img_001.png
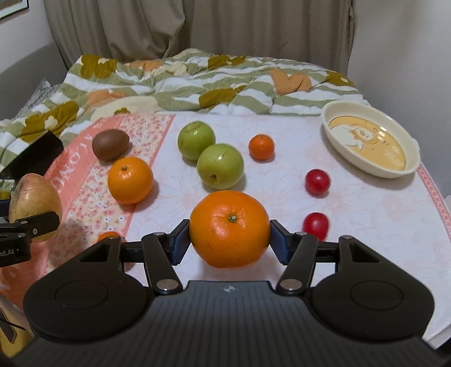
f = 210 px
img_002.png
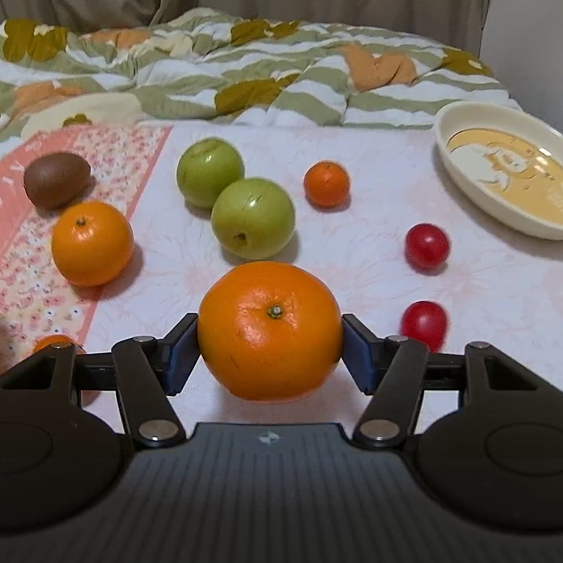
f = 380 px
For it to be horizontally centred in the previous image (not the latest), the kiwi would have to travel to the right.
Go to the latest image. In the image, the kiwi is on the left.
